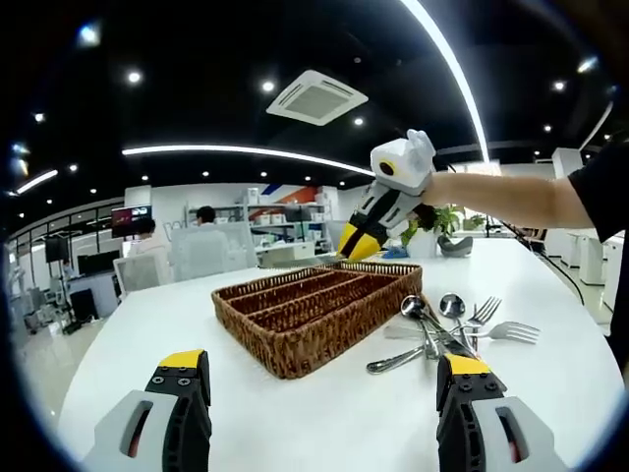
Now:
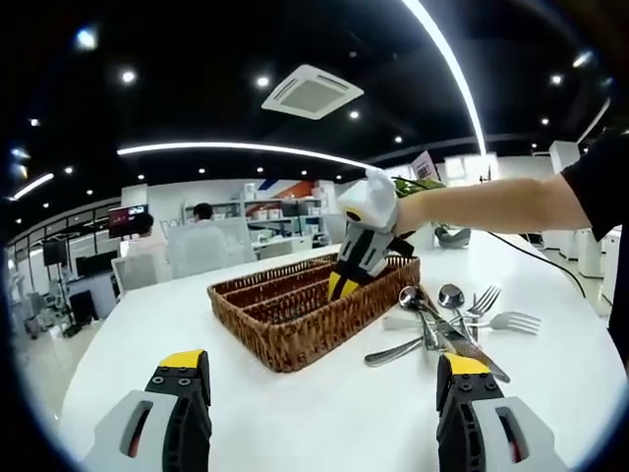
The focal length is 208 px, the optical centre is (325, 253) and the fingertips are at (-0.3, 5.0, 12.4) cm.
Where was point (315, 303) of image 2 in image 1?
[319, 310]
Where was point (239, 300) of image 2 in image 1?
[243, 306]
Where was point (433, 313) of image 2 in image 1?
[434, 322]
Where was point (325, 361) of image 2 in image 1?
[328, 368]
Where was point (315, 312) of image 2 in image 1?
[320, 320]
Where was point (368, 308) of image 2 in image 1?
[370, 316]
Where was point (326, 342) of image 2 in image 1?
[329, 350]
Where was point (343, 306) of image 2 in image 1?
[346, 315]
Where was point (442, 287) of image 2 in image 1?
[444, 297]
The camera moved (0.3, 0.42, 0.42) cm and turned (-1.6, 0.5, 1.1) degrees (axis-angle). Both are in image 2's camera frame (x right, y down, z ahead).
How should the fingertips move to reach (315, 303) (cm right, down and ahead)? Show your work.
Same point in image 1: (319, 310)
Lens distortion: small
Without the rotation = (319, 310) rotated by (1.6, -0.5, -1.1) degrees = (318, 304)
Shift in x = 318 - 315 = 3 px, too small to triangulate
Depth by eye ≈ 31.3 cm
Right of the camera ≈ -1.5 cm
Down from the camera ≈ 7.7 cm
Offset = (right, down, depth) - fingertips = (-1.5, 7.7, 31.3) - (-0.3, 5.0, 12.4) = (-1.2, 2.7, 18.9) cm
Between the fingers? no
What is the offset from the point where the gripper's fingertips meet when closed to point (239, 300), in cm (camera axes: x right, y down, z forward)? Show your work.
Same point in image 1: (243, 306)
Lens distortion: small
Without the rotation = (243, 306) rotated by (1.6, -0.5, -1.1) degrees = (242, 302)
Shift in x = 242 - 239 = 3 px, too small to triangulate
Depth by eye ≈ 29.8 cm
Right of the camera ≈ -13.4 cm
Down from the camera ≈ 7.3 cm
Offset = (right, down, depth) - fingertips = (-13.4, 7.3, 29.8) - (-0.3, 5.0, 12.4) = (-13.1, 2.3, 17.4) cm
Between the fingers? no
